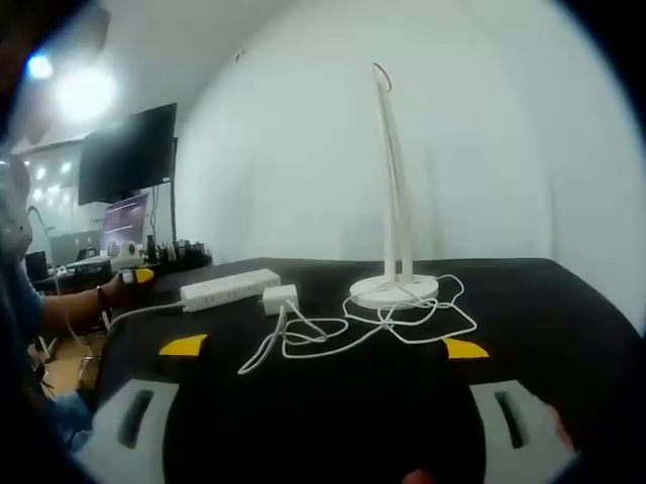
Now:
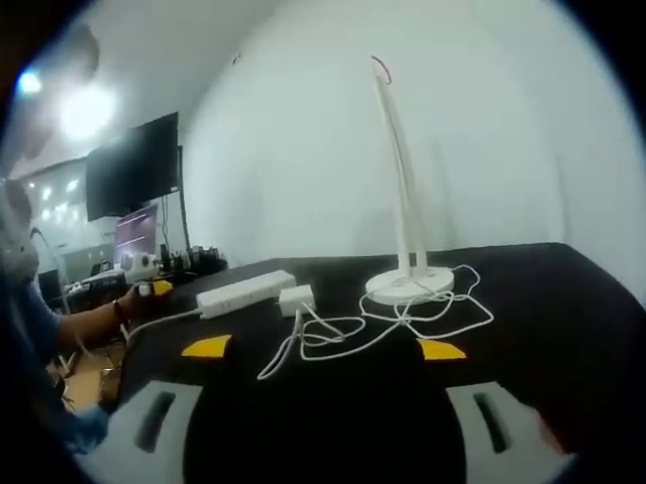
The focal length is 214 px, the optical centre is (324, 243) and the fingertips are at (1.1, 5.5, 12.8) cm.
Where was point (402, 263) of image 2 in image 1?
[388, 269]
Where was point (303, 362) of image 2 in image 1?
[284, 359]
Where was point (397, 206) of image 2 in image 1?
[387, 212]
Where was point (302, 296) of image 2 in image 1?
[287, 295]
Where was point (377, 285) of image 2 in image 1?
[361, 289]
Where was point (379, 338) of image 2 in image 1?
[361, 339]
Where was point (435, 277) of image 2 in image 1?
[420, 284]
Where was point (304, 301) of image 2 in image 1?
[289, 300]
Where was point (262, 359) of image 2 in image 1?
[244, 355]
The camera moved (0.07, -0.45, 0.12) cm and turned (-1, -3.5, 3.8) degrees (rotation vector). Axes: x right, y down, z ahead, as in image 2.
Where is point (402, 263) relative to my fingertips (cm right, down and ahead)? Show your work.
Match in image 1: (388, 269)
Lens distortion: small
With the camera's turn undone = (388, 269) rotated by (1, 3.5, -3.8) degrees = (404, 261)
Shift in x = 404 - 402 = 2 px, too small to triangulate
Depth by eye ≈ 32.3 cm
Right of the camera ≈ 12.4 cm
Down from the camera ≈ 3.2 cm
From the fingertips = (right, down, depth) - fingertips = (12.4, 3.2, 32.3) - (1.1, 5.5, 12.8) = (11.3, -2.3, 19.5) cm
Is that point where the fingertips would close? no
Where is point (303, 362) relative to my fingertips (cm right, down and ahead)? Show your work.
Match in image 1: (284, 359)
Lens distortion: too large to triangulate
Depth by eye ≈ 17.9 cm
Right of the camera ≈ -2.0 cm
Down from the camera ≈ 11.3 cm
From the fingertips = (right, down, depth) - fingertips = (-2.0, 11.3, 17.9) - (1.1, 5.5, 12.8) = (-3.1, 5.8, 5.1) cm
Is that point where the fingertips would close? no
